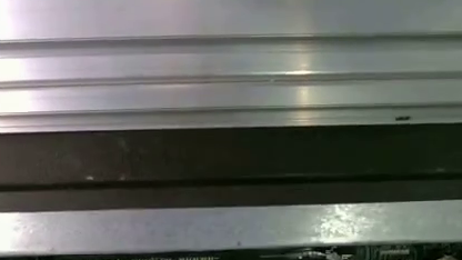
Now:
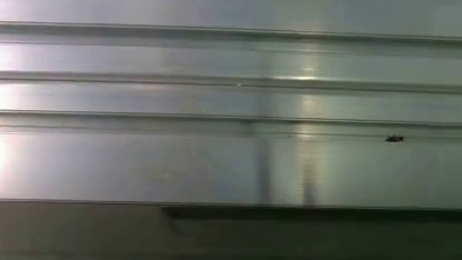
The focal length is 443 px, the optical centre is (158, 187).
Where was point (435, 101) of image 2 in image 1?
[434, 86]
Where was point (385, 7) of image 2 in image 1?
[388, 11]
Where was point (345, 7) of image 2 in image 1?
[355, 12]
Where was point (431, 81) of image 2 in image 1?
[429, 69]
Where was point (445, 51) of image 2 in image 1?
[439, 44]
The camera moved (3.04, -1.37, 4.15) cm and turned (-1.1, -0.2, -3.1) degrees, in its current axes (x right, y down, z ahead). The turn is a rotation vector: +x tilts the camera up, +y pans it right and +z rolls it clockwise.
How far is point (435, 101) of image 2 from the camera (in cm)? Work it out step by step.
Match in image 1: (434, 86)
Lens distortion: small
Corrected for the turn = (434, 86) rotated by (1.1, 0.2, 3.1) degrees = (443, 92)
Disparity in y = 92 - 101 = -9 px, too small to triangulate
Depth ~ 20.4 cm
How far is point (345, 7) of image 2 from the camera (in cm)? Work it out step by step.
Match in image 1: (355, 12)
Lens distortion: small
Corrected for the turn = (355, 12) rotated by (1.1, 0.2, 3.1) degrees = (368, 13)
Disparity in x = 368 - 345 = 23 px
Pixels from centre = 368 - 158 = 210 px
Depth = (focal length * move right - pixels from centre * move ahead) / disparity = (443 * 3.04 - 210 * 4.15) / 23 = (1346.72 - 871.5) / 23 = 475.22 / 23 = 20.7 cm
